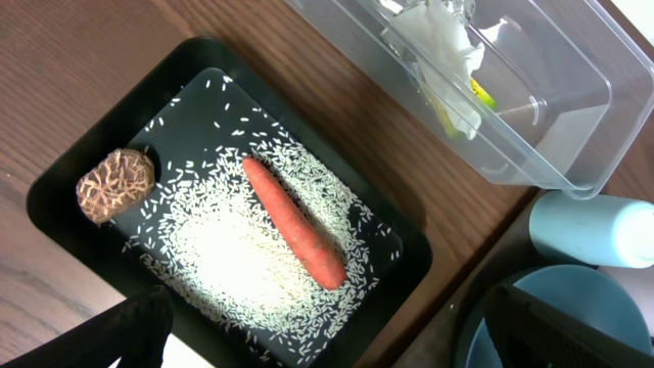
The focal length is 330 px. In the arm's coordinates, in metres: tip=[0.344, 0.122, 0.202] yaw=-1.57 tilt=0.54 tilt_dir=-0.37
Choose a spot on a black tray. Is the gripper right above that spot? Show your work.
Black tray: pixel (92, 241)
Where the gripper would land: (280, 232)
Offset right in the picture ≈ -0.149 m
Offset up in the picture ≈ -0.008 m
Picture right, in the arm's axes = (cos(yaw), sin(yaw)) = (cos(-1.57), sin(-1.57)) = (0.001, -1.000)
Picture up, in the arm's axes = (-sin(yaw), cos(yaw)) = (1.000, 0.001)
Move = offset right × picture right + offset up × picture up = -0.149 × (0.001, -1.000) + (-0.008) × (1.000, 0.001) = (-0.008, 0.149) m
Goal = tip + move = (0.344, 0.122) + (-0.008, 0.149) = (0.336, 0.271) m
Distance to move = √((-0.008)² + 0.149²) = 0.149 m
Lined up (within 0.02 m)? 0.149 ≥ 0.02, so no
